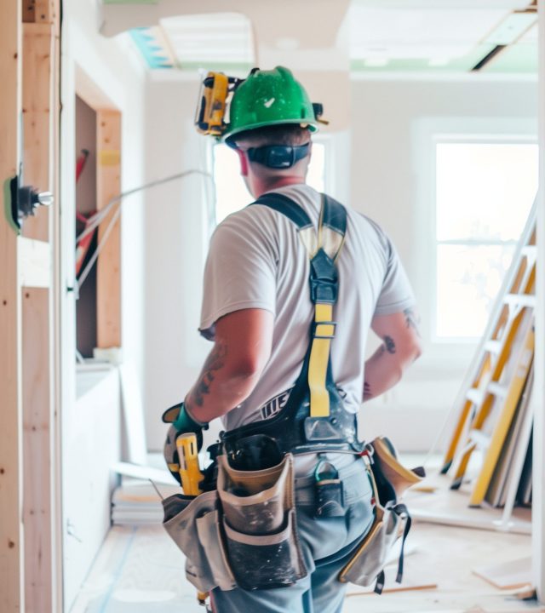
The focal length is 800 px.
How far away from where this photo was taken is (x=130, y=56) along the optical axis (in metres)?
5.32

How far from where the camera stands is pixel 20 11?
1749mm

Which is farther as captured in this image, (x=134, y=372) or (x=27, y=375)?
(x=134, y=372)

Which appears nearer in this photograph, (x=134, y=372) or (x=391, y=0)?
(x=391, y=0)

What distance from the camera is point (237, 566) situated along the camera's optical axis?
5.46 ft

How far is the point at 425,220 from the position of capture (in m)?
6.20

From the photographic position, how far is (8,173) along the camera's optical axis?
1709 millimetres

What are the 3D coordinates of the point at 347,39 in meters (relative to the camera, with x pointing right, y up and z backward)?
(0.39, 1.40, -4.21)

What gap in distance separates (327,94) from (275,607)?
3.15 meters

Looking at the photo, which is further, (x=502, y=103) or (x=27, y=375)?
(x=502, y=103)

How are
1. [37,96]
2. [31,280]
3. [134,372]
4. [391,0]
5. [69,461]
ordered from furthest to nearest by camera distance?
1. [134,372]
2. [391,0]
3. [69,461]
4. [37,96]
5. [31,280]

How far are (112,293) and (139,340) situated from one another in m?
0.96

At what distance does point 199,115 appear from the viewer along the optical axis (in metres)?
2.17

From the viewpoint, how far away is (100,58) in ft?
13.5

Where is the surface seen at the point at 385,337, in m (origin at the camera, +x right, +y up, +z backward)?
(0.29, -0.08, -2.06)

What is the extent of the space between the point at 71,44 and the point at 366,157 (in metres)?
3.21

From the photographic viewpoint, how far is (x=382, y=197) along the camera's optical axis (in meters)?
6.17

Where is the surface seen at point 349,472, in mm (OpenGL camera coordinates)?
(165, -356, -1715)

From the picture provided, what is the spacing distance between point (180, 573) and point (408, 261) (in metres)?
3.30

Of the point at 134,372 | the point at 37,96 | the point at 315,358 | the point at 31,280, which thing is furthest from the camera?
the point at 134,372

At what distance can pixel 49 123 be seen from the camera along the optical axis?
8.63 feet

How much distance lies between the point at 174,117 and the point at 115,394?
2.41 m

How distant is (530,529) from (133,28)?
11.1ft
